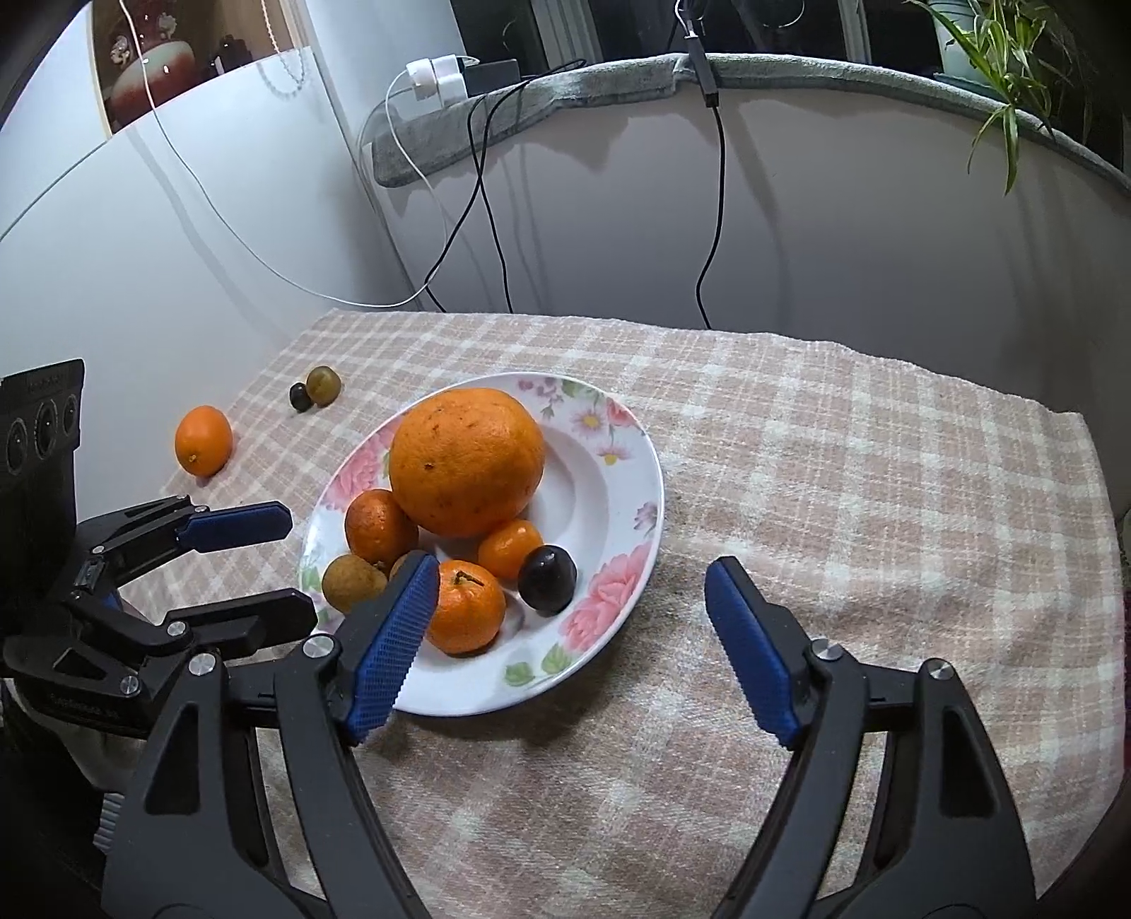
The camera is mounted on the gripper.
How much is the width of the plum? 24mm
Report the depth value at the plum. 159mm
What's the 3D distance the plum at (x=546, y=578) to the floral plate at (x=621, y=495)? 49mm
